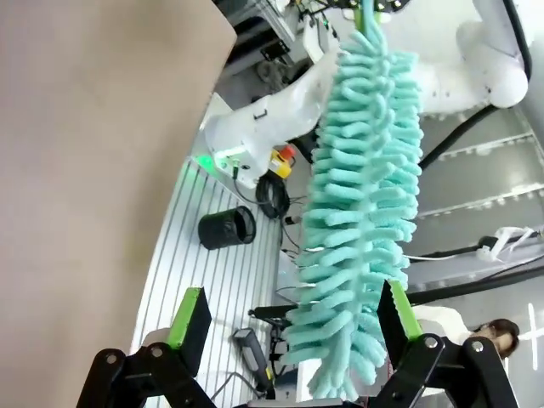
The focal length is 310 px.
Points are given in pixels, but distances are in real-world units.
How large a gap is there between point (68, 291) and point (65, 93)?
8.99 inches

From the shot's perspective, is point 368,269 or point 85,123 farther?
point 85,123

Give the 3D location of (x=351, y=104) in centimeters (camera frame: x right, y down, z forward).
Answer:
(5.7, -7.5, 20.7)

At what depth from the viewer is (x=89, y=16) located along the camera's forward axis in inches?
12.72

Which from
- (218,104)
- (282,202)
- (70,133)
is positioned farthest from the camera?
(282,202)

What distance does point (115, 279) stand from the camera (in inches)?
12.49

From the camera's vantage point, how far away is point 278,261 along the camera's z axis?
909mm

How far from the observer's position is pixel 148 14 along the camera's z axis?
1.406ft

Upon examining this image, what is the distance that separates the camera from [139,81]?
0.402 meters

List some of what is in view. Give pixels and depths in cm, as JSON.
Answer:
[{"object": "duster", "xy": [361, 196], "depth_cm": 18.5}]

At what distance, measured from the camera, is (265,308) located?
1.906ft

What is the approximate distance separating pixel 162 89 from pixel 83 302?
1.096 feet

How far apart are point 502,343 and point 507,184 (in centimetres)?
163.2

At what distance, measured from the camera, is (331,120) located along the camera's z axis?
206mm

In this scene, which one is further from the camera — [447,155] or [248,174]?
[447,155]

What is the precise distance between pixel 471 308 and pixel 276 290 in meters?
2.062

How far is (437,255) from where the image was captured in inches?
45.35

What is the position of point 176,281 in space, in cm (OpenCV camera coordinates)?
(-18.7, 14.3, 57.2)
